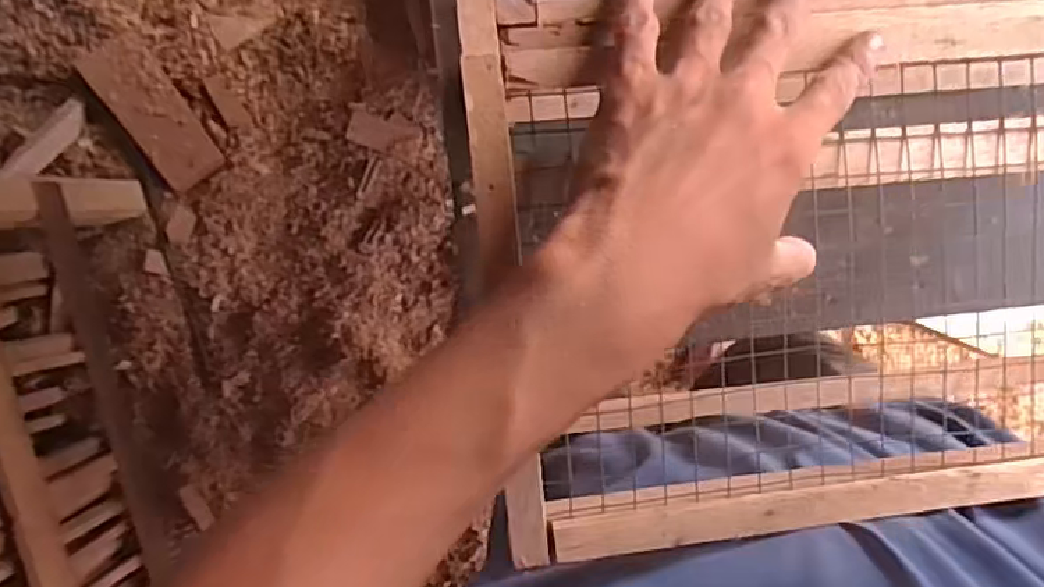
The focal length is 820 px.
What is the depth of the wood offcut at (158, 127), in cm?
122.2
